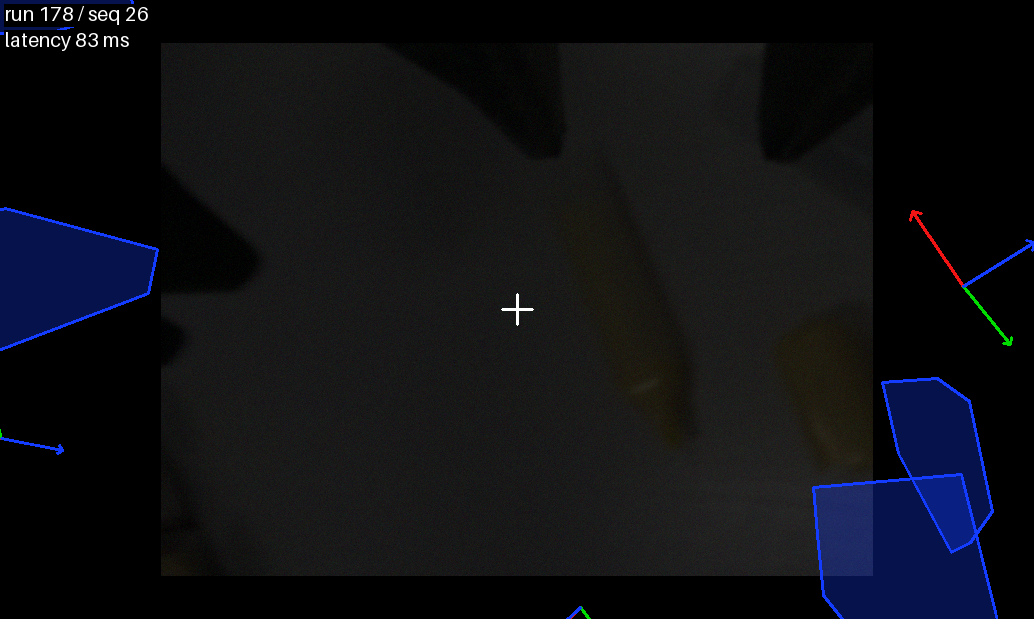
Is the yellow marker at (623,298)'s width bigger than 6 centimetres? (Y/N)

N

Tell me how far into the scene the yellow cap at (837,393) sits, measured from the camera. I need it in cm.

23.3 centimetres or so.

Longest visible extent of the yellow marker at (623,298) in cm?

Around 10.0 centimetres, longest side.

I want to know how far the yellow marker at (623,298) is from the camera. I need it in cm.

27.5 centimetres.

